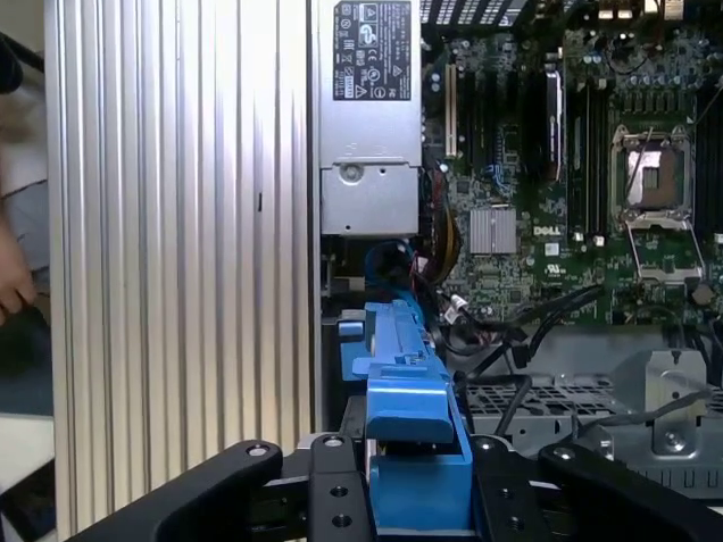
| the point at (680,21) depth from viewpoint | 415 mm |
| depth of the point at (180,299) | 459 mm |
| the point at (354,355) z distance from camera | 302 mm |
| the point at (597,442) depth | 312 mm |
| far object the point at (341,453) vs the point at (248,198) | the point at (248,198) |
